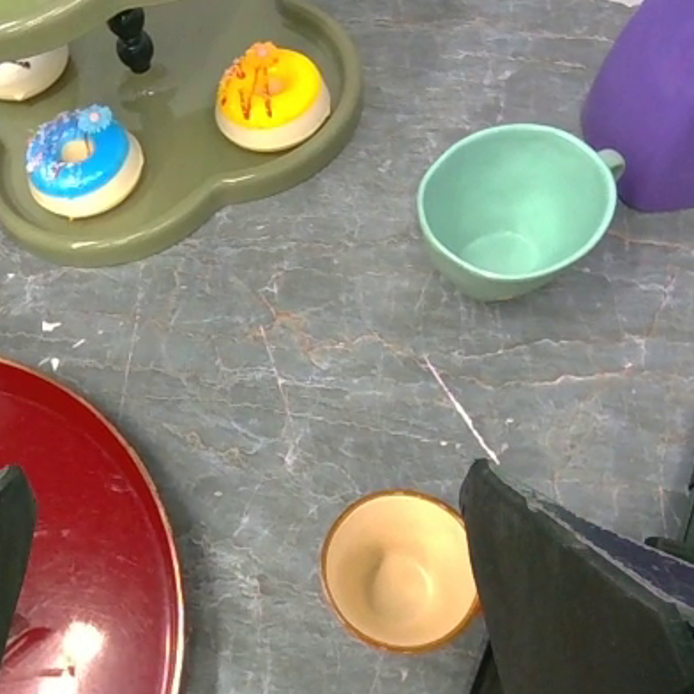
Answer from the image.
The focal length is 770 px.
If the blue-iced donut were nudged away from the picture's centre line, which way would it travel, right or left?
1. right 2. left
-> 2
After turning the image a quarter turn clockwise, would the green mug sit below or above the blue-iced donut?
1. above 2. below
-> 2
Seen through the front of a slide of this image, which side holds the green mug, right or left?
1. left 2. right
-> 2
